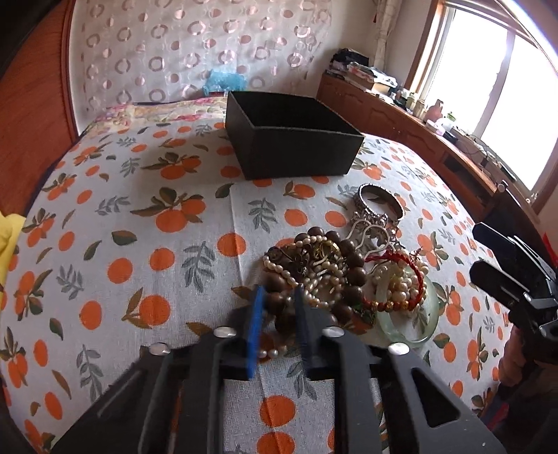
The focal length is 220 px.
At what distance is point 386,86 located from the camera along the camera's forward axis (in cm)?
128.6

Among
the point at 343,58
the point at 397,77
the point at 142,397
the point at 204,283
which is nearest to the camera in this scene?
the point at 142,397

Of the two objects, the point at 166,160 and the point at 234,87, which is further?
the point at 234,87

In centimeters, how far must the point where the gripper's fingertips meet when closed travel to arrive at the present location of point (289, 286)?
1.0

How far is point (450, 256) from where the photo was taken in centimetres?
20.3

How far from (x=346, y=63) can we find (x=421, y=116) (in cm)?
86.9

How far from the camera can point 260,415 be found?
8.8 cm

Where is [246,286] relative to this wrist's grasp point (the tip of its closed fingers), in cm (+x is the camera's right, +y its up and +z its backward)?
(-2.1, 0.3, -0.7)

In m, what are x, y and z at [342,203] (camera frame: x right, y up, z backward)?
(0.065, 0.035, -0.211)

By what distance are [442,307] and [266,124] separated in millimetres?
309

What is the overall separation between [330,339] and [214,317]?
75mm

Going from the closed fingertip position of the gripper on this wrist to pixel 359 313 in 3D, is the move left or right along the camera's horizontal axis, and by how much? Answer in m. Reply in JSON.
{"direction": "right", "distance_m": 0.058}

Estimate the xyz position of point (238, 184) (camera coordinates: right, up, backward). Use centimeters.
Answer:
(-3.8, 5.0, -19.6)

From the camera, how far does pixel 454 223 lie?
254 mm

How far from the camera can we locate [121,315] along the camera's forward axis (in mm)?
103

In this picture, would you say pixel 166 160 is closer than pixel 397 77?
Yes

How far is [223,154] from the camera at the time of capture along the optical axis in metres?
0.225

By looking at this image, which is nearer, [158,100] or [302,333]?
[302,333]

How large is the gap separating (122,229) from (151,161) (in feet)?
0.319

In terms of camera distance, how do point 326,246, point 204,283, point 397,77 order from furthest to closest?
point 397,77 → point 326,246 → point 204,283

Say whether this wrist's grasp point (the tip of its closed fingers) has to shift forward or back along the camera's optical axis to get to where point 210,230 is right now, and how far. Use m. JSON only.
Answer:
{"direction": "forward", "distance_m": 0.028}

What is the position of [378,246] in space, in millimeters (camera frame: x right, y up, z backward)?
(92, -8, -183)

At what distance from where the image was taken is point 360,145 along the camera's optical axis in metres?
0.211

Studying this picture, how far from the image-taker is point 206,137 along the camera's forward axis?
24.5cm

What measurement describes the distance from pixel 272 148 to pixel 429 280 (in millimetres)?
182

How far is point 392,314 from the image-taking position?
14.3 cm

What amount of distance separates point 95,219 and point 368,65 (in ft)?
7.681
